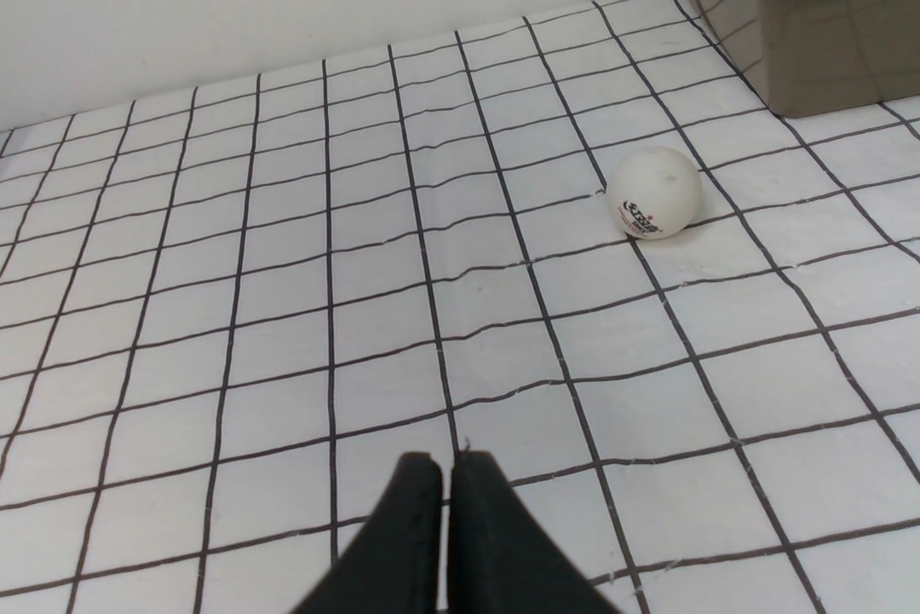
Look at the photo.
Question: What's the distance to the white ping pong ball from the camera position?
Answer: 12.6 inches

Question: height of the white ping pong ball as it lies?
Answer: 1.4 inches

